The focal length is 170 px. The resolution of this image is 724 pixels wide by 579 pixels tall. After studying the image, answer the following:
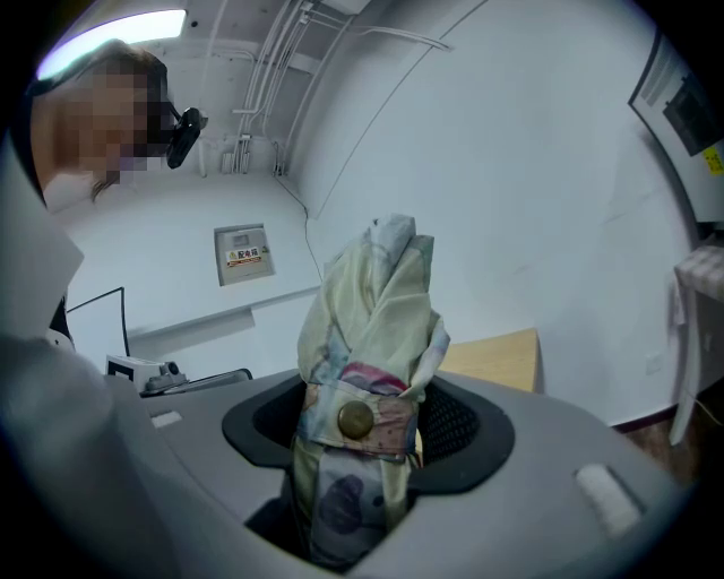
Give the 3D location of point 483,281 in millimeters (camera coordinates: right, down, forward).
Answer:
(500, -28, 620)

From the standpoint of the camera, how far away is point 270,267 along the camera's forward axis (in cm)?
138.2

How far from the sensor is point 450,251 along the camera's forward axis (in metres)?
0.705

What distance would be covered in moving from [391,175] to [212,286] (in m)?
1.466

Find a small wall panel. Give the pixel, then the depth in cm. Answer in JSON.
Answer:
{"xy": [241, 255], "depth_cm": 127.0}

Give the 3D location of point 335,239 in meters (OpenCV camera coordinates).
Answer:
(-0.235, -0.415, 1.409)

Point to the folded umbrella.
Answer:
[368,339]

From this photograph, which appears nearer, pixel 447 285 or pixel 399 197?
pixel 447 285

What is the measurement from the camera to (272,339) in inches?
48.12

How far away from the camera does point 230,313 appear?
1143 mm

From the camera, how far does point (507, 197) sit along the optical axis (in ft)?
1.533

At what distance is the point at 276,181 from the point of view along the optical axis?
1.669 m

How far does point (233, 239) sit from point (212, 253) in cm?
23.2

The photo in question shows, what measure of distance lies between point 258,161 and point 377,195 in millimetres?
1599

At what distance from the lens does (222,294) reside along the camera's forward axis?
3.555ft

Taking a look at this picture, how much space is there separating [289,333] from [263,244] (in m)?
0.831

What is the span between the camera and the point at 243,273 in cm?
124.1

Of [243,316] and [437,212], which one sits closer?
[437,212]

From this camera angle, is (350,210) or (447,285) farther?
(350,210)
